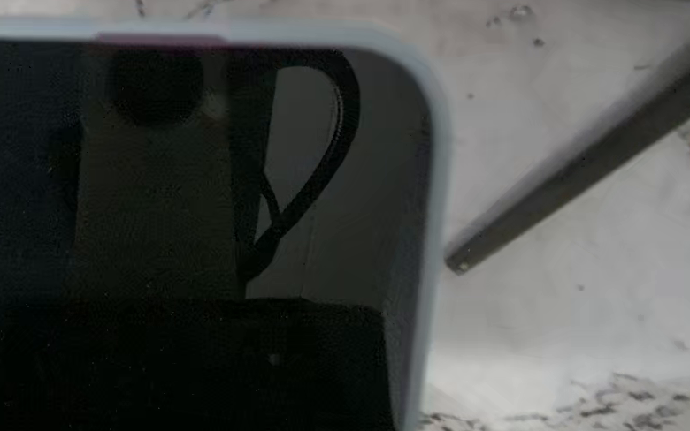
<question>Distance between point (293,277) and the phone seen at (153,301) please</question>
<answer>1.8 cm</answer>
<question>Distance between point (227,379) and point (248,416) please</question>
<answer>0.6 cm</answer>
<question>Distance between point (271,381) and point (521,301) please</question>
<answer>8.8 cm</answer>
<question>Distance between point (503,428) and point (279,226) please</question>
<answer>10.1 cm</answer>
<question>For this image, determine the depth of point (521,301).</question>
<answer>15.4 cm</answer>
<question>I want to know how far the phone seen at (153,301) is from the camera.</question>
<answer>7.3 cm</answer>
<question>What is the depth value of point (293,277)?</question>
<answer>7.8 cm</answer>
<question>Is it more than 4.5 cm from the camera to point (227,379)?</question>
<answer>yes</answer>
